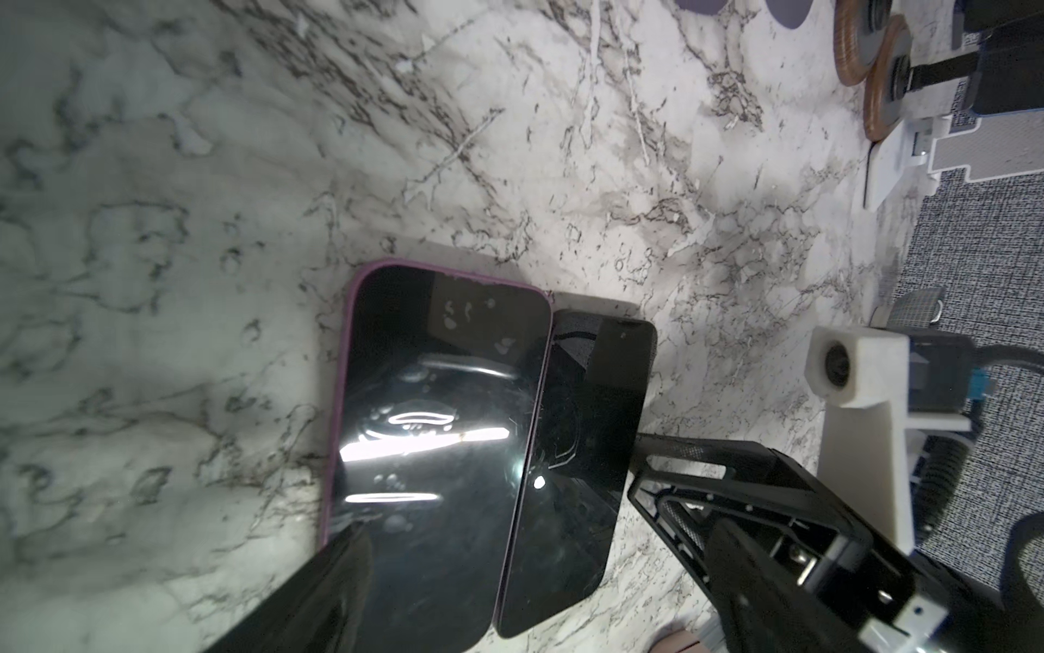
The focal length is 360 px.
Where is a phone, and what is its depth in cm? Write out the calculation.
Location: (603, 350)
Edges: (549, 617), (608, 316)
Span in pixels = √((608 - 549)² + (617 - 316)²) = 307 px
Actual span ≈ 14.5 cm
Distance = focal length · actual span / span in pixels = 360 · 14.5 / 307 = 17.0 cm
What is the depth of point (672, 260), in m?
0.199
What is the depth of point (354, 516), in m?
0.110
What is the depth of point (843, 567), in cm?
14.5
